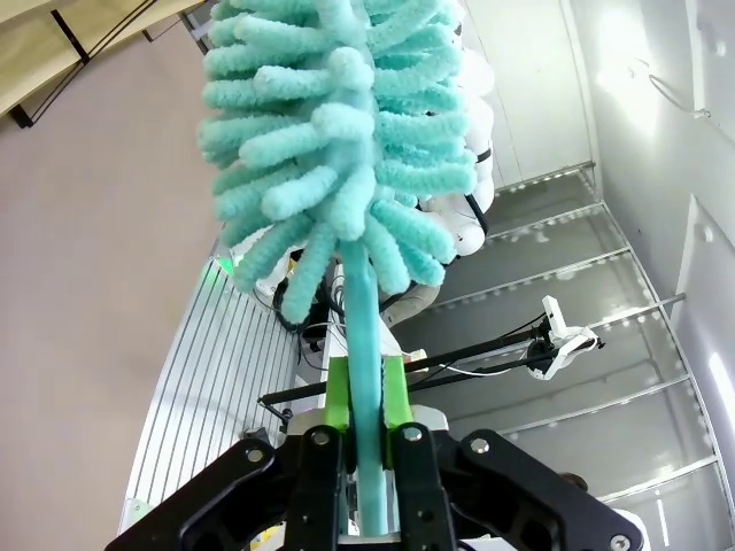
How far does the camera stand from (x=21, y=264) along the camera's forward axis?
38.1 cm

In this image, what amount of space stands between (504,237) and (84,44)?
12.081 ft

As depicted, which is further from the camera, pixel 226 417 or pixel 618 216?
pixel 618 216

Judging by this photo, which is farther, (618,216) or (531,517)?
(618,216)

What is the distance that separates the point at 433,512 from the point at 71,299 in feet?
1.782

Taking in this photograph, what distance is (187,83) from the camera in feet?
2.596

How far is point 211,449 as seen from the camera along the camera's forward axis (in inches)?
30.66

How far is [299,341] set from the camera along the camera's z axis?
4.043 ft

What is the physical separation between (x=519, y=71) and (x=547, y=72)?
0.835 feet

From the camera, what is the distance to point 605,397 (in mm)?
2394

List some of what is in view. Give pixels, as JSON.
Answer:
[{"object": "duster", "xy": [332, 138]}]

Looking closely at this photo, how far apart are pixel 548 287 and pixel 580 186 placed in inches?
50.69

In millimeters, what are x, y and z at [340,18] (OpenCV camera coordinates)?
(-7, -66, 90)

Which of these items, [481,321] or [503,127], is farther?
[503,127]

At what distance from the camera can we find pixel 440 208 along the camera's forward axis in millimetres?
1113

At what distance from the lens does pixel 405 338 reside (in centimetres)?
343.3

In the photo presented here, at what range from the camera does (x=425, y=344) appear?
3.304 meters

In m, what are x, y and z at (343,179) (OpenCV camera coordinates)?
(-0.006, -0.025, 0.101)
